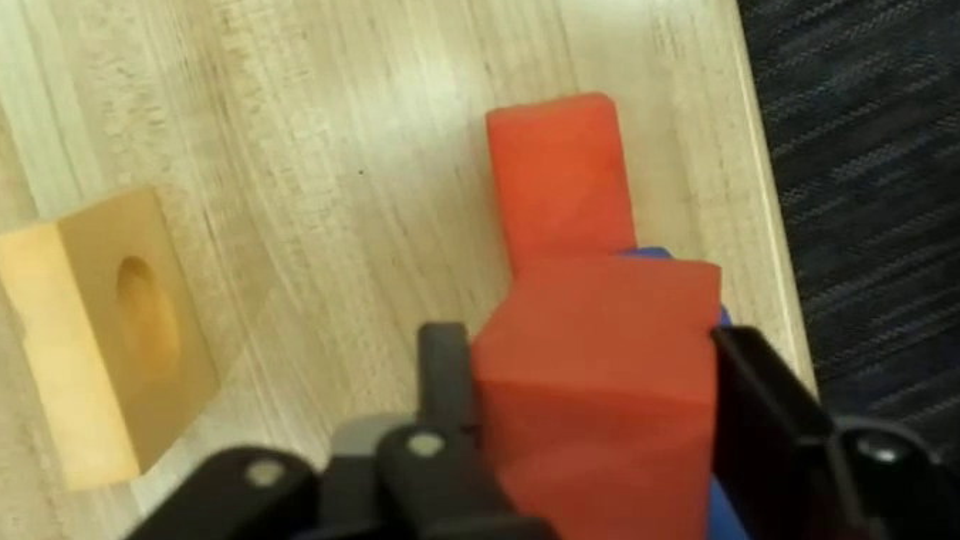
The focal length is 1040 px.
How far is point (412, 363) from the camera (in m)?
0.350
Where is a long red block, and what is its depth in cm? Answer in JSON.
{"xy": [557, 148], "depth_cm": 29.0}
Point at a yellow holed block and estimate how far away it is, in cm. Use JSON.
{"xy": [91, 269], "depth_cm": 28.8}
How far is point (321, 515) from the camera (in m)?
0.118
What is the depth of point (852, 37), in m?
1.246
